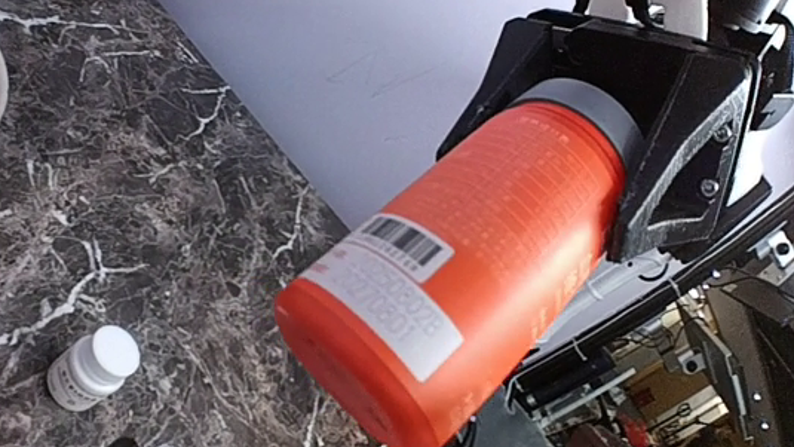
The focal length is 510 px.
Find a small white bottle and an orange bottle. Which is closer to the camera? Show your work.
Small white bottle: pixel (94, 367), depth ≈ 22.3 cm
Orange bottle: pixel (414, 318), depth ≈ 9.5 cm
Compare the depths: 9.5 < 22.3
Closer: orange bottle
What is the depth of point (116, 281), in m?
0.33
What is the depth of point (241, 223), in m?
0.51
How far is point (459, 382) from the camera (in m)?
0.10
